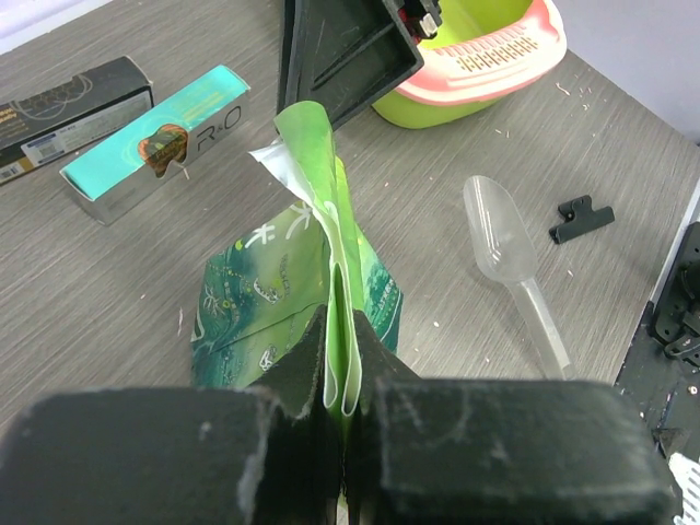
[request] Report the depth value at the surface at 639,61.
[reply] Around 65.8 cm.
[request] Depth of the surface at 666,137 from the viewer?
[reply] Around 63.3 cm.
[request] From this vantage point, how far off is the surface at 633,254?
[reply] Around 52.8 cm.
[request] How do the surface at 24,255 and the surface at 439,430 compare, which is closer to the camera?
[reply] The surface at 439,430.
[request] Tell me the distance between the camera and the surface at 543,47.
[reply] Around 48.9 cm.
